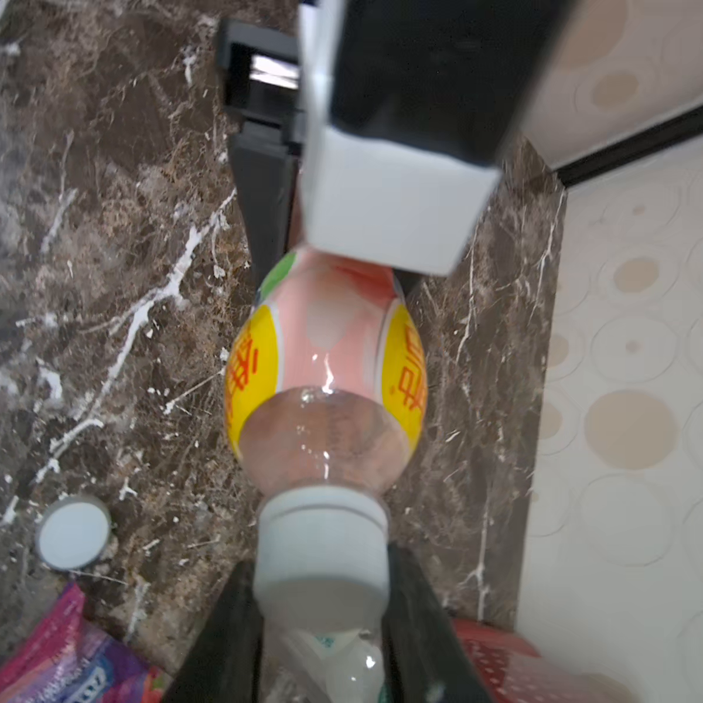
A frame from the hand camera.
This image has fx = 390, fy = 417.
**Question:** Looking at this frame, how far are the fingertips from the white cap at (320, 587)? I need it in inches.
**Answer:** About 0.6 inches

